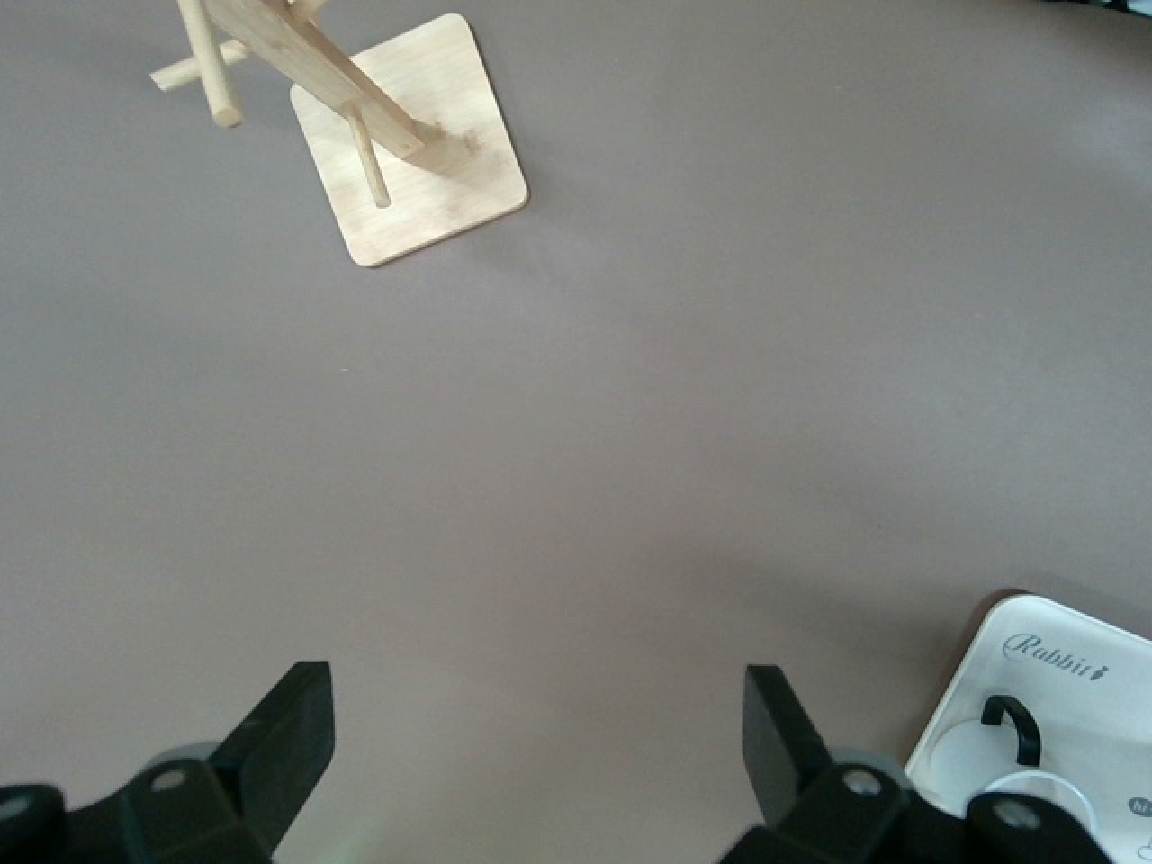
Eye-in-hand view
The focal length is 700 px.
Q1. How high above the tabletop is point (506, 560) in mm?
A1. 0 millimetres

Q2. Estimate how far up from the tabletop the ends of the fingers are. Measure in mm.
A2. 447 millimetres

